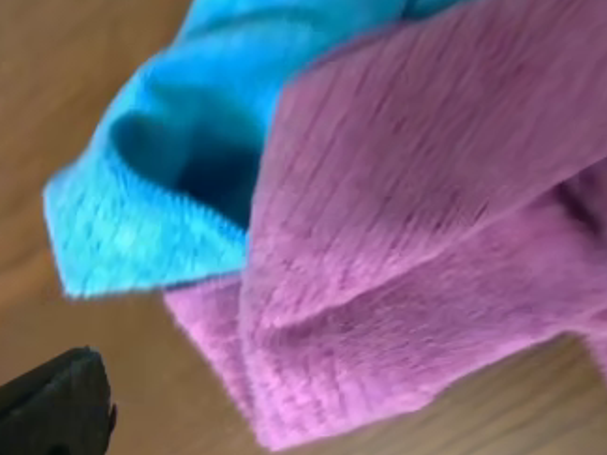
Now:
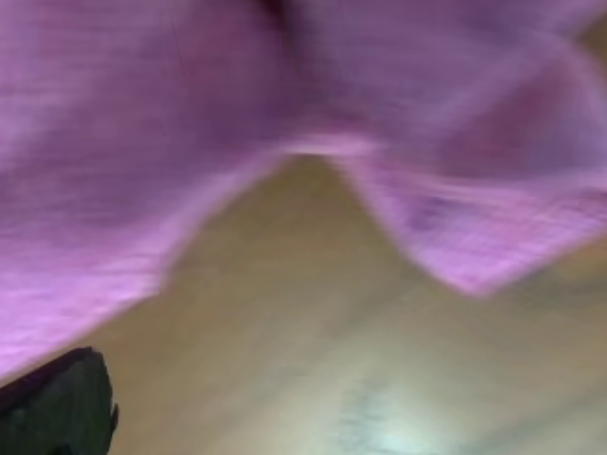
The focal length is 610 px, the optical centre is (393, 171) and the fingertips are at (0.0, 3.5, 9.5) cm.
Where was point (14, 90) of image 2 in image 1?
[396, 244]
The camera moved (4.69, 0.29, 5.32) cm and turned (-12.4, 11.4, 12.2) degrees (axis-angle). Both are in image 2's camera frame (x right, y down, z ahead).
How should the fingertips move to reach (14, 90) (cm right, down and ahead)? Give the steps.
In image 1: (396, 244)
Lens distortion: small
Corrected for the turn = (396, 244) rotated by (12.4, -11.4, -12.2) degrees = (275, 123)
Parallax in x = 275 - 14 = 261 px
Pixels from centre = 275 - 393 = -118 px
Depth = (focal length * move right - pixels from centre * move ahead) / parallax = (610 * 4.69 - (-118) * 5.32) / 261 = (2860.9 - (-627.76)) / 261 = 3488.66 / 261 = 13.4 cm
Right of the camera = (x - centre x) * depth / focal length = (14 - 393) * 13.4 / 610 = -8.3 cm
Down from the camera = (y - centre y) * depth / focal length = (90 - 171) * 13.4 / 610 = -1.8 cm
Offset = (right, down, depth) - fingertips = (-8.3, -1.8, 13.4) - (0.0, 3.5, 9.5) = (-8.3, -5.3, 3.9) cm
If I closed now, would that point be between the fingertips? no
